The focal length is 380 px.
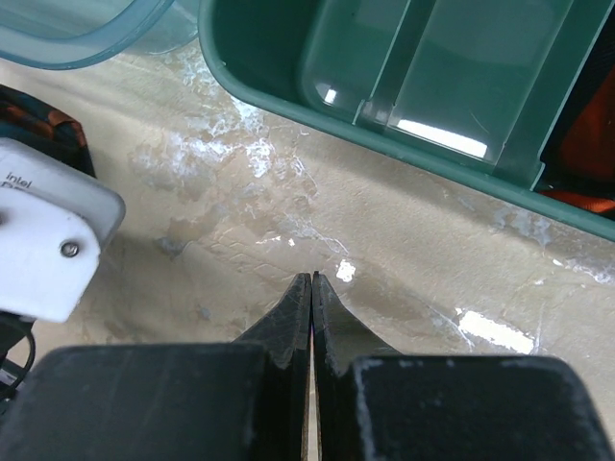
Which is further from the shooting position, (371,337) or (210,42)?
(210,42)

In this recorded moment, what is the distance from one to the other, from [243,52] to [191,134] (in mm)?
95

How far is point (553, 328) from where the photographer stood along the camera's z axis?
19.0 centimetres

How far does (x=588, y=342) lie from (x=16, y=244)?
0.797 ft

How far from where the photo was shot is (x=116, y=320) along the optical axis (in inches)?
10.22

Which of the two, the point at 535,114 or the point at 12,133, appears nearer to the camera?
the point at 535,114

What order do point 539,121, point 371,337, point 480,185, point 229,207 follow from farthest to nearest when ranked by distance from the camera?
point 229,207 > point 539,121 > point 480,185 > point 371,337

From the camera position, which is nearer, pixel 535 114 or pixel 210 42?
pixel 210 42

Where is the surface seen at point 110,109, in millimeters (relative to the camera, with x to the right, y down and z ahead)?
(-131, -81, 240)

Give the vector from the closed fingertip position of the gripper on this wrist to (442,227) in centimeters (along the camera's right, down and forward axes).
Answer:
(6.8, -2.3, 4.8)

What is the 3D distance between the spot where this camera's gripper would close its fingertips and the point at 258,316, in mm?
94

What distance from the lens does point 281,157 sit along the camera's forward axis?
21.5 cm

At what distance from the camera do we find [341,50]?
197 millimetres

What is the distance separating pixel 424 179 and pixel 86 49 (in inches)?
6.37

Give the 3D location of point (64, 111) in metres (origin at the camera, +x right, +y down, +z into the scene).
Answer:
(-0.167, -0.083, 0.249)

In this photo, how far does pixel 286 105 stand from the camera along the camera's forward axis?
0.123m

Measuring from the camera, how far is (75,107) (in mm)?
247

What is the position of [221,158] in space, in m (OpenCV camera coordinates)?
(-0.056, -0.046, 0.225)

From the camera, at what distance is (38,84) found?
0.826ft

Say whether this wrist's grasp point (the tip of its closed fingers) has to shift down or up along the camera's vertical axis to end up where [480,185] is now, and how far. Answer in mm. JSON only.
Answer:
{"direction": "up", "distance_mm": 33}

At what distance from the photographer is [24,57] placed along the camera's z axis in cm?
15.7

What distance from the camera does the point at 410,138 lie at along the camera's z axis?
193 mm

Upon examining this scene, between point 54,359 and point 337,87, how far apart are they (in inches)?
7.58

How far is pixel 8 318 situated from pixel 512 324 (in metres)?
0.227

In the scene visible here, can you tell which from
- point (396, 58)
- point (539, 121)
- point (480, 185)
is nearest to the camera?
point (480, 185)

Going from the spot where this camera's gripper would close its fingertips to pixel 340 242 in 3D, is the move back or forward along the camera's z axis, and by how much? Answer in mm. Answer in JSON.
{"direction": "forward", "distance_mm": 63}

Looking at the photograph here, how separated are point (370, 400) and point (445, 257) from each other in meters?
0.180
